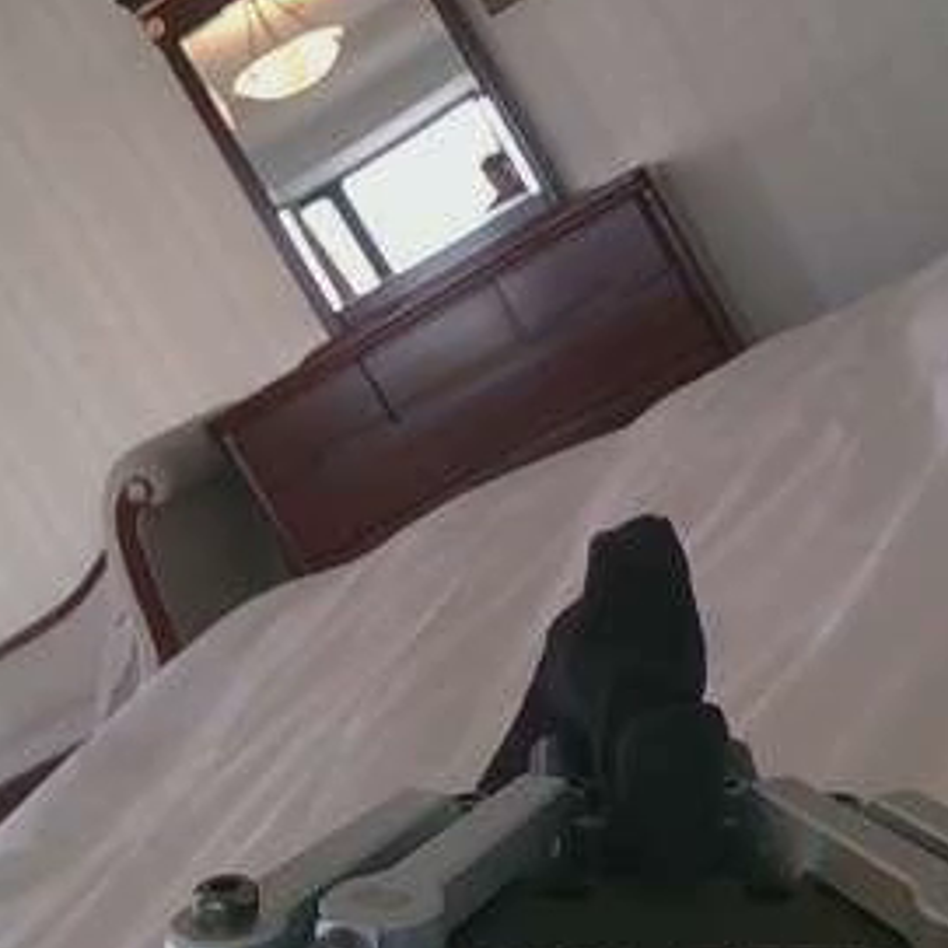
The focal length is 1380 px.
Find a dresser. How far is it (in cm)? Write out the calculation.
Position in the image: (540, 348)
Edge pixels: (264, 509), (692, 255)
Span in the image = √((692 − 264)² + (509 − 255)²) = 498 px
Physical span ≈ 113.7 cm
Depth = focal length × physical span ÷ span in the image = 1380 × 113.7 ÷ 498 = 315.1 cm
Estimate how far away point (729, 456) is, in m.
0.98
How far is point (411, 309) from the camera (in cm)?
303.0
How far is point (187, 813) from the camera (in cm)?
84.8
